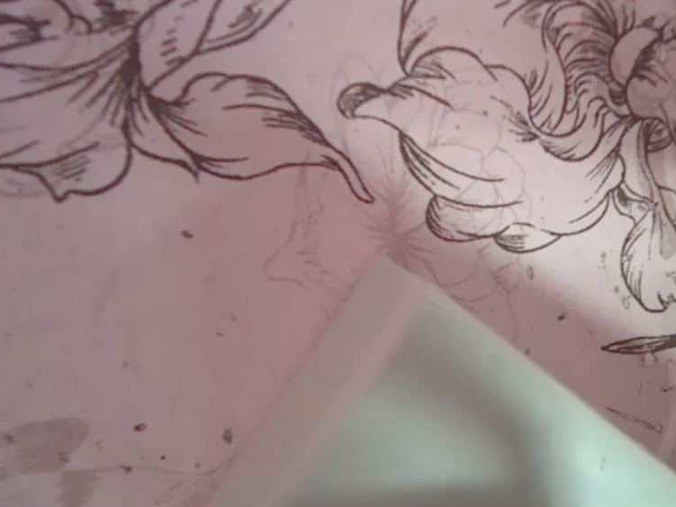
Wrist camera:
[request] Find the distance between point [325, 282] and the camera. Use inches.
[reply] 5.0
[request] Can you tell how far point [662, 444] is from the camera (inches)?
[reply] 5.6
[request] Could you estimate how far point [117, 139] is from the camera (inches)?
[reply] 4.8
